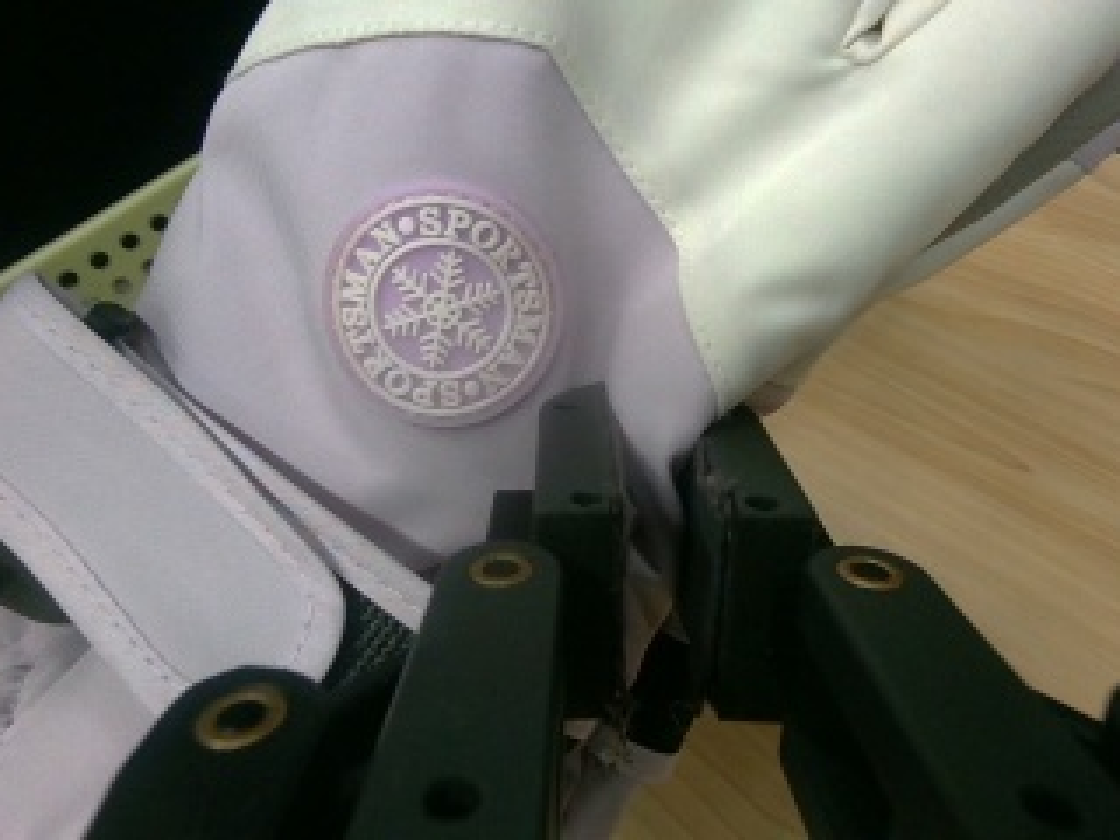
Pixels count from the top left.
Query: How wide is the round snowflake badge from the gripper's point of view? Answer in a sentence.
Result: From the image, the width of the round snowflake badge is estimated at 2.7 cm.
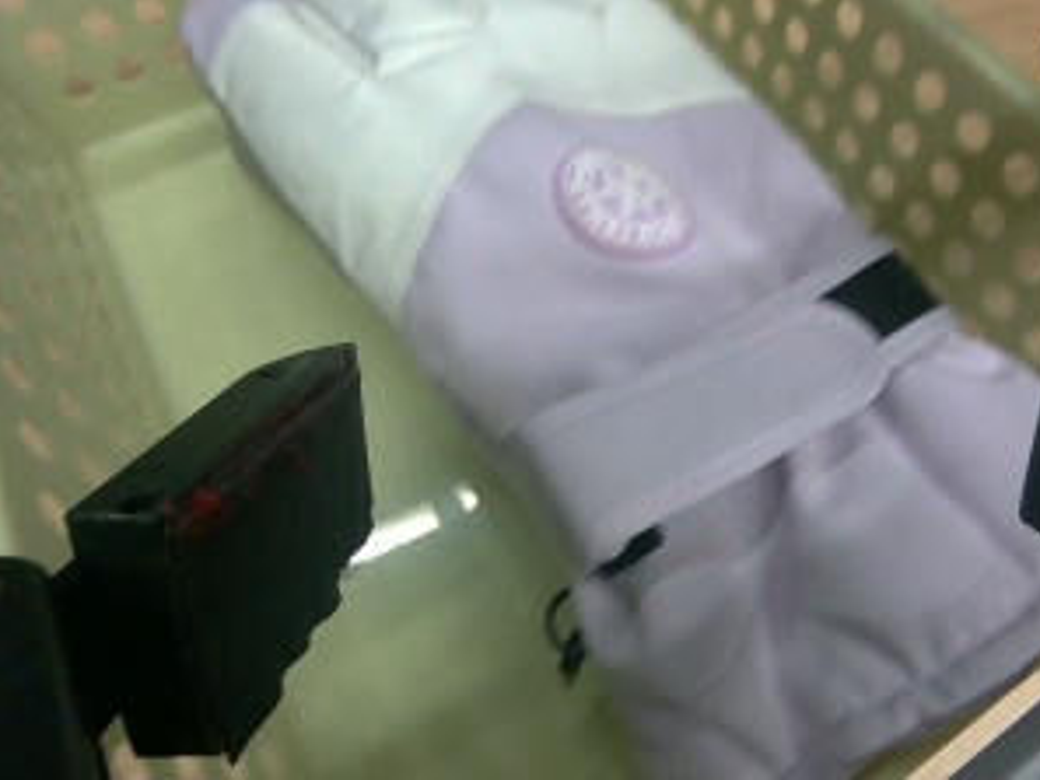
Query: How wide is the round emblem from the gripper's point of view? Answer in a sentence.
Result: From the image, the width of the round emblem is estimated at 2.9 cm.
